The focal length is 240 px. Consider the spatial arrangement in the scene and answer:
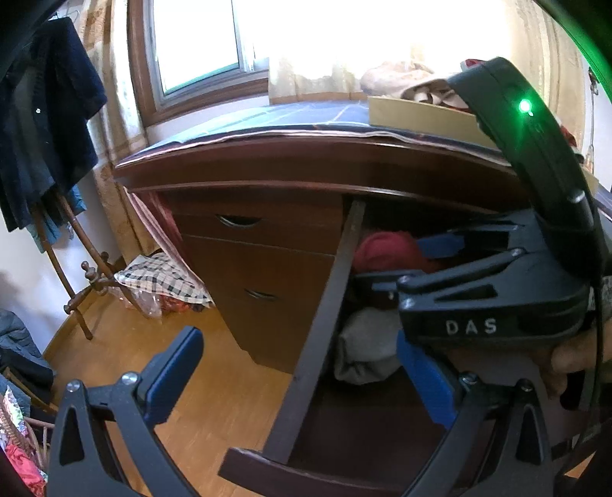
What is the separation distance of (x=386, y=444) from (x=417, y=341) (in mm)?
111

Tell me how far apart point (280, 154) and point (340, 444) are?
24.0 cm

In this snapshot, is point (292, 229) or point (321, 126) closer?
point (321, 126)

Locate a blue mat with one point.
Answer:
[306, 119]

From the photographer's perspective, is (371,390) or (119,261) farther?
(119,261)

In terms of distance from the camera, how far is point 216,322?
90.4cm

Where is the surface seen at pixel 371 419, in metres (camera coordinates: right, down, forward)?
(0.054, 0.119, 0.142)

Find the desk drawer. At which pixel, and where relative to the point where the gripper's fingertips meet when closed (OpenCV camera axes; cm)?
[318, 325], offset (1.0, 0.0, -0.6)

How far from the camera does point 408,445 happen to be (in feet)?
0.391

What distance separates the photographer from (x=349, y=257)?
0.163m

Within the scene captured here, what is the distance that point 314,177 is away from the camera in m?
0.204

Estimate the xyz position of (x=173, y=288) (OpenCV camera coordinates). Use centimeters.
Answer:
(-52.4, 11.2, 87.0)

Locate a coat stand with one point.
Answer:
(85, 237)

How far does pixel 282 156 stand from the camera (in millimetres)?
195

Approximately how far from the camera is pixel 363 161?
0.175 m

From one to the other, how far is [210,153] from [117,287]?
107.0 cm

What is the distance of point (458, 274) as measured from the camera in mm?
85

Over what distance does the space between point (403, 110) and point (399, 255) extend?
0.143 meters

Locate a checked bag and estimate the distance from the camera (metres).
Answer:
(161, 275), 0.876 metres

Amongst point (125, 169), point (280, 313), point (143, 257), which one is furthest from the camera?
point (143, 257)

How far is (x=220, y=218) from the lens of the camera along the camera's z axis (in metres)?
0.333
